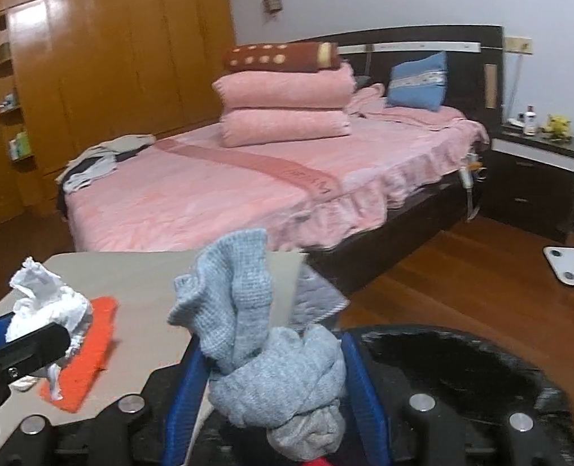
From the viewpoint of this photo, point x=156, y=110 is 3.2 m away.
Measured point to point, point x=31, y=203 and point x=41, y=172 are 0.4 m apart.
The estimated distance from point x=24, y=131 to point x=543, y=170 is 3.9 m.
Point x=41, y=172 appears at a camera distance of 2.6 m.
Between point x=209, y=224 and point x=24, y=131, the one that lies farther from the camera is point x=24, y=131.
